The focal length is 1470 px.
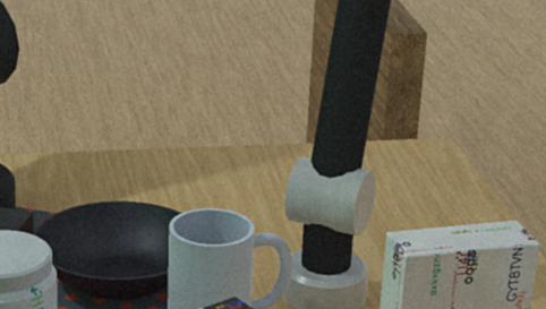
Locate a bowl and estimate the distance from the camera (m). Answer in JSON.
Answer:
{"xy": [110, 248], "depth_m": 1.287}

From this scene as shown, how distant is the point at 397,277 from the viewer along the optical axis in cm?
95.3

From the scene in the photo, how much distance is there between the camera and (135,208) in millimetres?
1298

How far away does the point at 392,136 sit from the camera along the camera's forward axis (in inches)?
110.77

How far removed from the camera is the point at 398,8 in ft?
9.37

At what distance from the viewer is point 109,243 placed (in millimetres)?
1289

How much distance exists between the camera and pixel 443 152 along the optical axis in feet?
5.04

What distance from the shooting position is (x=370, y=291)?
4.111 feet

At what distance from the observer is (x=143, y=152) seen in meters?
1.50

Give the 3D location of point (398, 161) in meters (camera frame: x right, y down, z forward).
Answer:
(0.129, 0.007, 1.510)

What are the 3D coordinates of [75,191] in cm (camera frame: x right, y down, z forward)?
(-18.9, 3.6, 140.7)
